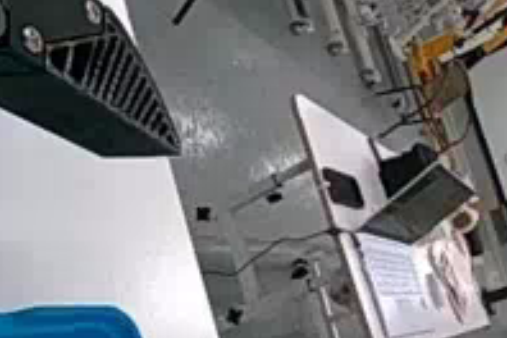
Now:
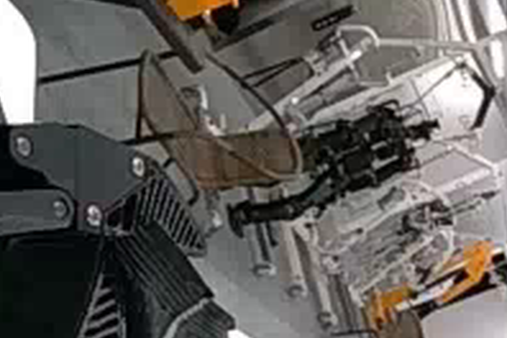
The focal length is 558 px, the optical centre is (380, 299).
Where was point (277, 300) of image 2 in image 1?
[319, 61]
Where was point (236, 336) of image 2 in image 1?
[303, 102]
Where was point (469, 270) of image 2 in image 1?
out of view
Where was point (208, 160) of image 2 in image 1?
out of view
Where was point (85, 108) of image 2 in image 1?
out of view
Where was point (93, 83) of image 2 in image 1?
out of view
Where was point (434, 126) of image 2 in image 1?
out of view
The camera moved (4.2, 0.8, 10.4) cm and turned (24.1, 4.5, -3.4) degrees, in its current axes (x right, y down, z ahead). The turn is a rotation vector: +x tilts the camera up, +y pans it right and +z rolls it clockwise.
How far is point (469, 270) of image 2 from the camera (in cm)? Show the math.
Match in image 1: out of view, so can't triangulate
Depth by eye ≈ 628.3 cm
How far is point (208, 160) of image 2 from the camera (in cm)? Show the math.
Match in image 1: out of view, so can't triangulate
Depth by eye ≈ 206.5 cm
